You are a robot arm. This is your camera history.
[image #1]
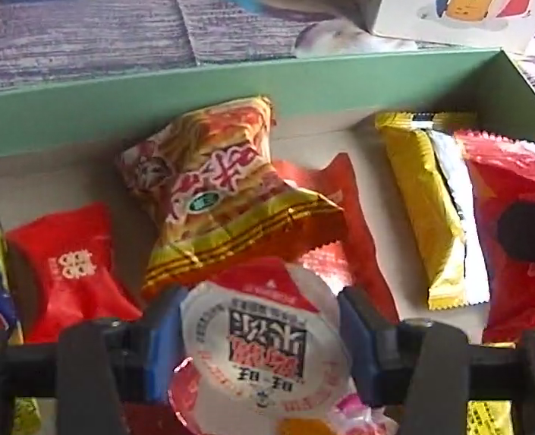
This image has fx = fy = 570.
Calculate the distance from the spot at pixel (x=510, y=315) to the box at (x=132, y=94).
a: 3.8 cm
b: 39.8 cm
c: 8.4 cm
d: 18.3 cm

d

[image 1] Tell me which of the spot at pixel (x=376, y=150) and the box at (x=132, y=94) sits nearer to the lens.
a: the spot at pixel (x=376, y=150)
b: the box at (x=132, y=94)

b

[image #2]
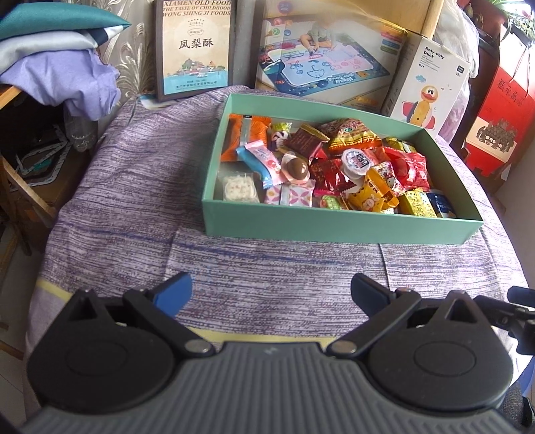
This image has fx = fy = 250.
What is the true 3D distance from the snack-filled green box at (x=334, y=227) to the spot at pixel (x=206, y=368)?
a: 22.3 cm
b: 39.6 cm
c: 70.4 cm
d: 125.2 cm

a

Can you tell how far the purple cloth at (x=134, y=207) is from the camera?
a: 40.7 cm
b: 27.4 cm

b

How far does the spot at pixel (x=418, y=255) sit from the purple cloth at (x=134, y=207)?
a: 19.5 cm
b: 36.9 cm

b

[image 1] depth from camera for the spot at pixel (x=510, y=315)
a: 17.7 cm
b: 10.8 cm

a

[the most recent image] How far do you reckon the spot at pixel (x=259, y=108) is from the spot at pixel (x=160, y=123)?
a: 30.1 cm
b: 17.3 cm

b

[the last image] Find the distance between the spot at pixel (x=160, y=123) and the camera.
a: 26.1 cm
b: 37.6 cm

b

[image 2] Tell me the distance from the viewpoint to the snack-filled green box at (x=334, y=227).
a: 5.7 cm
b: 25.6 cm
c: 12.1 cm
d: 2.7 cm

b

